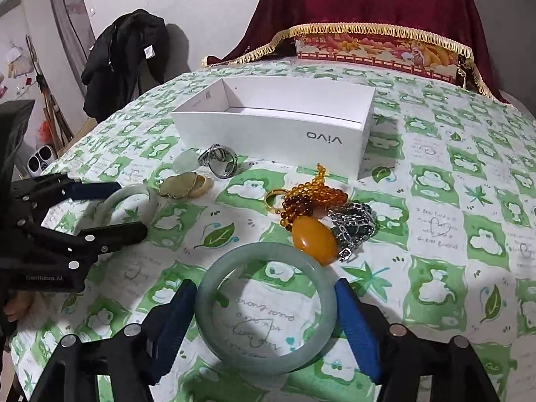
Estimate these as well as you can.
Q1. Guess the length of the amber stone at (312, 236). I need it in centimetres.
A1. 3.2 centimetres

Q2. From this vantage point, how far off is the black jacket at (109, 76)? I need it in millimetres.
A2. 714 millimetres

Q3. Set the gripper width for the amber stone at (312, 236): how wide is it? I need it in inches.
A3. 0.8 inches

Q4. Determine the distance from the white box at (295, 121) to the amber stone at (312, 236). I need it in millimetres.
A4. 85 millimetres

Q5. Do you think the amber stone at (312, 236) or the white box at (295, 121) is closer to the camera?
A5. The amber stone

